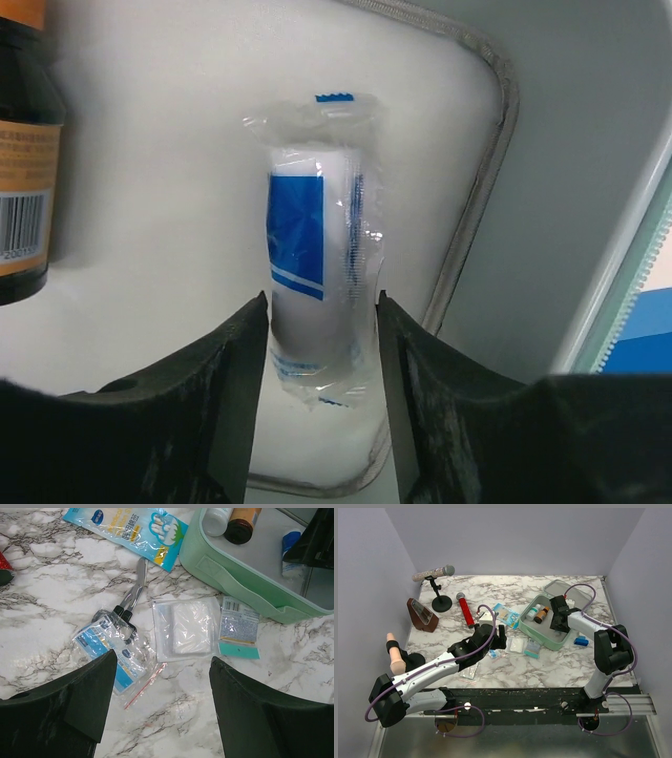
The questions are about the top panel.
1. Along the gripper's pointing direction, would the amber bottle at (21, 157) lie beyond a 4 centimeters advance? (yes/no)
no
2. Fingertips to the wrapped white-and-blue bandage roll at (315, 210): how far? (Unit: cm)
approximately 3.9 centimeters
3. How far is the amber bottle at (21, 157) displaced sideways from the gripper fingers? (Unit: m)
0.086 meters left
